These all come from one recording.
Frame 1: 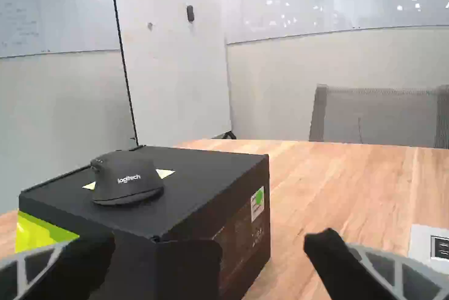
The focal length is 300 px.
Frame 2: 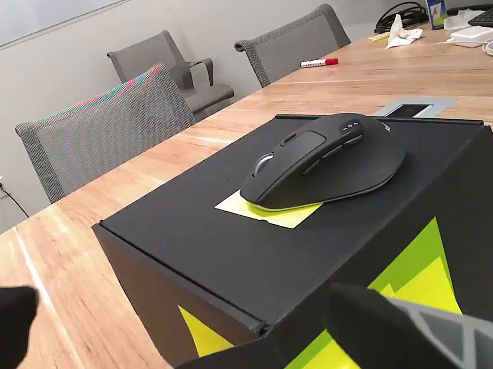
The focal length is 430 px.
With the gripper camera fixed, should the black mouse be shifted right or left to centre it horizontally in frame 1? right
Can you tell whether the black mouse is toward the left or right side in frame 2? right
